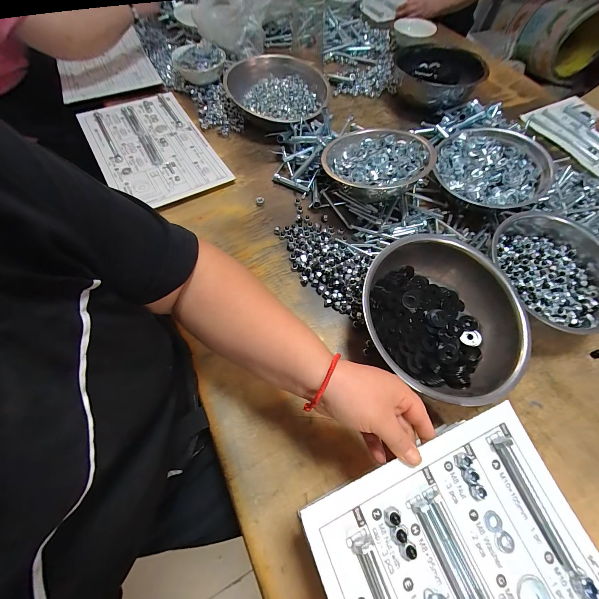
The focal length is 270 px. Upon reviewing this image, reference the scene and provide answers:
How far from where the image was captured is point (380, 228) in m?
0.542

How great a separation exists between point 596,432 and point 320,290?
1.558ft

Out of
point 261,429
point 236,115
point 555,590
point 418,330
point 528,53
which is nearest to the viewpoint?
point 555,590

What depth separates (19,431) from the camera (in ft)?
0.513

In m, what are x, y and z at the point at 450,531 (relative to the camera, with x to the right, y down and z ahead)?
(0.135, 0.207, 0.246)

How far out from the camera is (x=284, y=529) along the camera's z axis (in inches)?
13.66

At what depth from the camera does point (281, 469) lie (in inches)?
14.75

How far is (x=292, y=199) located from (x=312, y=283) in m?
0.216

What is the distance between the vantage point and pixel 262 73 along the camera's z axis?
0.716m

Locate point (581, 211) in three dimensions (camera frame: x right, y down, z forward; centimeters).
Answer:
(59.7, -18.5, 58.2)

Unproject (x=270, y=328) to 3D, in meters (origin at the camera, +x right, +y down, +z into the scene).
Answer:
(-0.029, 0.030, 0.284)

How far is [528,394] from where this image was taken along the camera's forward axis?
1.426ft

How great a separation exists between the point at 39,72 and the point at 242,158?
57.3 cm

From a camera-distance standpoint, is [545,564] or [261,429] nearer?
[545,564]

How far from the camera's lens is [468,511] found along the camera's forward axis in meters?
0.255

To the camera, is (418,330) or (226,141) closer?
(418,330)

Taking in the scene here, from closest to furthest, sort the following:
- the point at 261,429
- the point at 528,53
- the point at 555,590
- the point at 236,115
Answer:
1. the point at 555,590
2. the point at 261,429
3. the point at 236,115
4. the point at 528,53

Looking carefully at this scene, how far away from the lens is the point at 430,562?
0.775 feet

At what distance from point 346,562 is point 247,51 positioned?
1.110 metres

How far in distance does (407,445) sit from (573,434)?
354mm

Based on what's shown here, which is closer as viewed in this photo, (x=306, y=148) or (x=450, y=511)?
(x=450, y=511)

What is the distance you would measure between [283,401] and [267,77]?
82.0cm

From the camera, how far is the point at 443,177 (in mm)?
585
